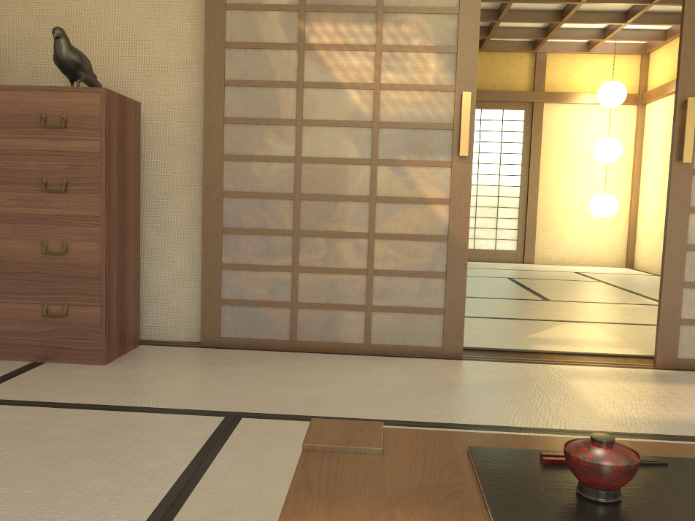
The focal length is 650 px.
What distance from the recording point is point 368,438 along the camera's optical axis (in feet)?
3.53

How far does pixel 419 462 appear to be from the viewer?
1006 millimetres

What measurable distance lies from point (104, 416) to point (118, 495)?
631 millimetres

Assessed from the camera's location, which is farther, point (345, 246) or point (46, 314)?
point (345, 246)

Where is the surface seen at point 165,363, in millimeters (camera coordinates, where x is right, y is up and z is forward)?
(-817, -460, 2901)

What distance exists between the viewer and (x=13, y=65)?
3328mm

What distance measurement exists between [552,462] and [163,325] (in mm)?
2721

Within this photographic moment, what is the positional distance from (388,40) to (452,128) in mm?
522

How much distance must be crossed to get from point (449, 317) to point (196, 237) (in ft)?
4.43

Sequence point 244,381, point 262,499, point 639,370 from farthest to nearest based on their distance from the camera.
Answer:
1. point 639,370
2. point 244,381
3. point 262,499

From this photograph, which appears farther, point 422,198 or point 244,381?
point 422,198

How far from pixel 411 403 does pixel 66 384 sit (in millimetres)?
1343

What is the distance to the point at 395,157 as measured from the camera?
316cm

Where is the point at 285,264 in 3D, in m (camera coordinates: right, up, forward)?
(-0.31, -0.02, 3.23)

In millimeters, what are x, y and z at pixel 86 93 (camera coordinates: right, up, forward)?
(-1097, 704, 2725)

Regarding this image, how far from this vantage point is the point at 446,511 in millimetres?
846

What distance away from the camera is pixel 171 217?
335 cm

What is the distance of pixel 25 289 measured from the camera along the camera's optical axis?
2.81m

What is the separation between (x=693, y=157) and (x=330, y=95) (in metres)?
1.75

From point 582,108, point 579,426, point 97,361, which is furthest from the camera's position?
point 582,108

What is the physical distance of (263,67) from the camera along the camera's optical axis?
124 inches

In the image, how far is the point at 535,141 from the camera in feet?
29.3

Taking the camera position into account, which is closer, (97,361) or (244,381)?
(244,381)
